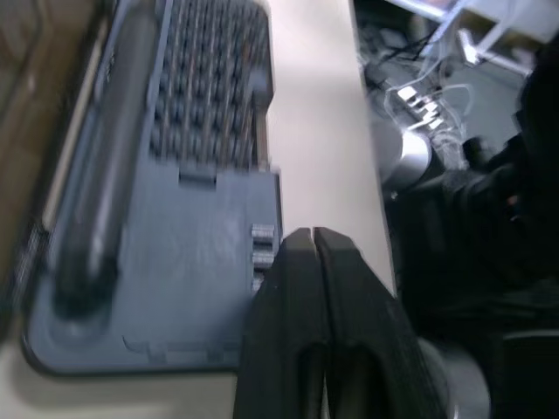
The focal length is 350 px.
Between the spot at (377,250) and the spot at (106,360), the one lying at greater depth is the spot at (377,250).
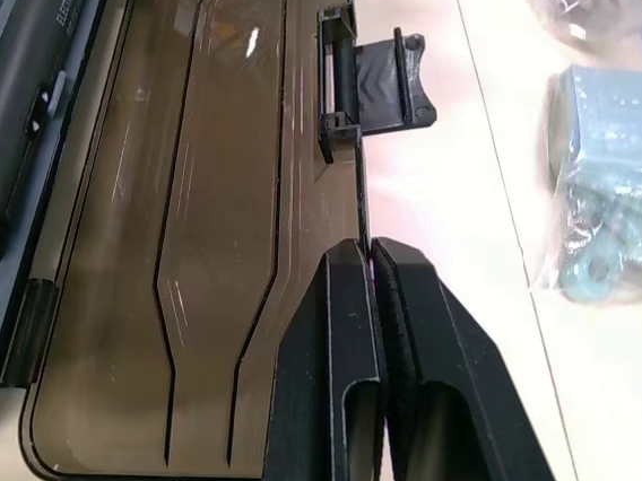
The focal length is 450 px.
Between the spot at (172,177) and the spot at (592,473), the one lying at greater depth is the spot at (592,473).
